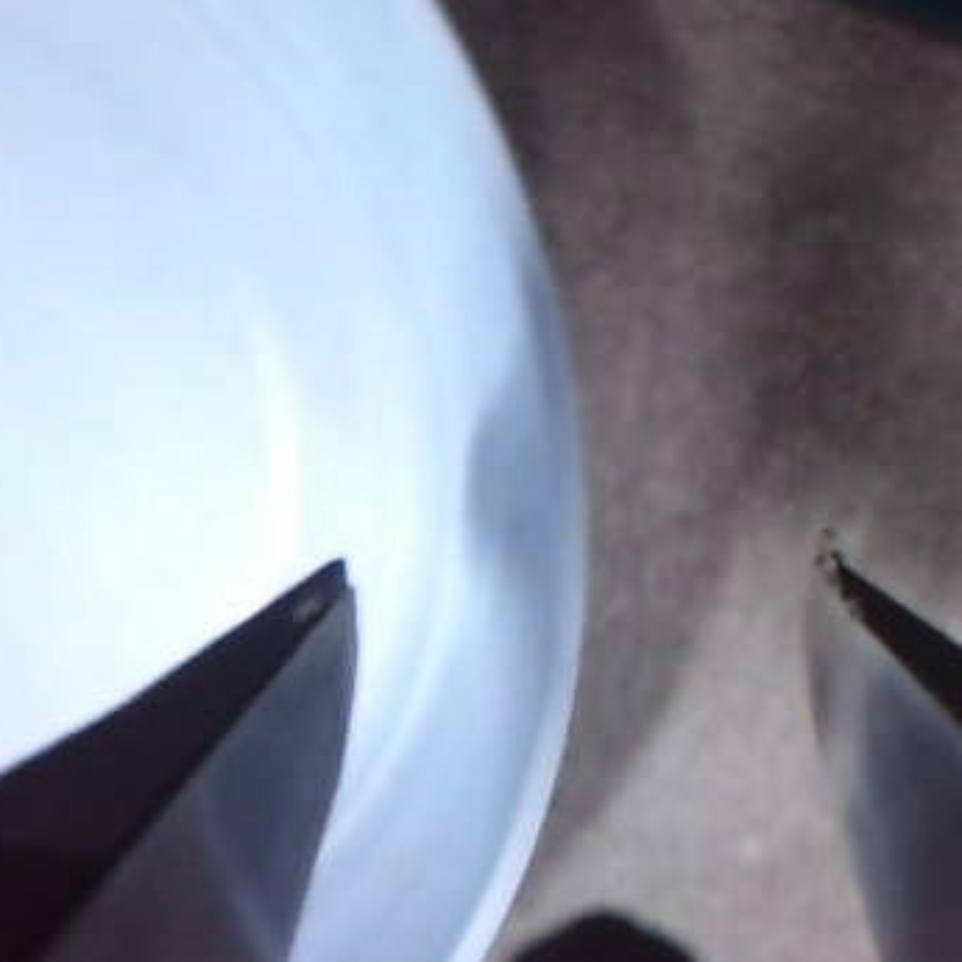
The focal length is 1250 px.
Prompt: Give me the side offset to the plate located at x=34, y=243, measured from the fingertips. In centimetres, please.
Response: left: 7

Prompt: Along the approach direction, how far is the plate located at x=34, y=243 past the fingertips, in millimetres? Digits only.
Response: 40

